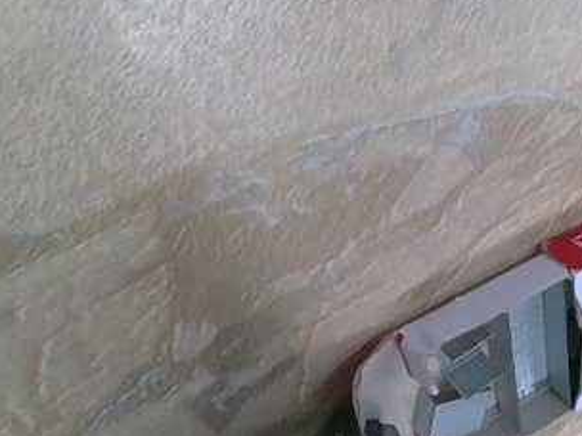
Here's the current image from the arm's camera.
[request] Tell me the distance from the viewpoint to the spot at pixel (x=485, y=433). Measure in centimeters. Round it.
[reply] about 15 centimeters
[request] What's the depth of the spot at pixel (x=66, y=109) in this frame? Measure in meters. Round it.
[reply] about 0.10 meters
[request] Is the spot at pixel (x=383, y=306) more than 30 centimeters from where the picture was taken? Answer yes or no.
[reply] no
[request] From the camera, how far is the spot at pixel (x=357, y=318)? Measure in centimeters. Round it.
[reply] about 14 centimeters
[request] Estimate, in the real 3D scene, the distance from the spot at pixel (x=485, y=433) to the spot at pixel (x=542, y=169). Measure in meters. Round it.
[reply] about 0.05 meters
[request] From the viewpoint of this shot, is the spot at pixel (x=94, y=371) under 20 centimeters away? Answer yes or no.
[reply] yes
